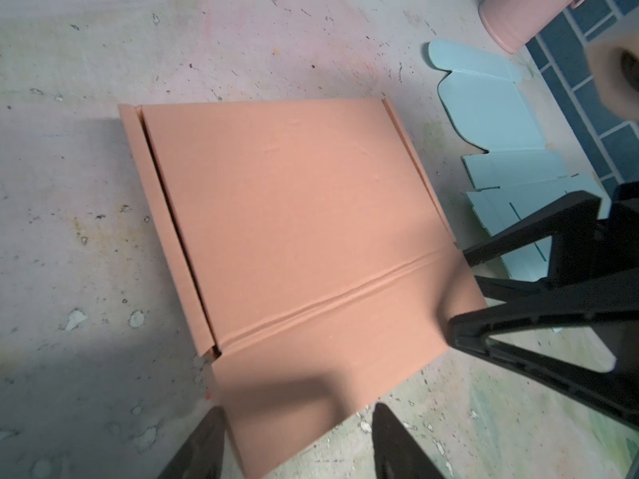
end effector tip to the peach paper box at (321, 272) distance: 55 millimetres
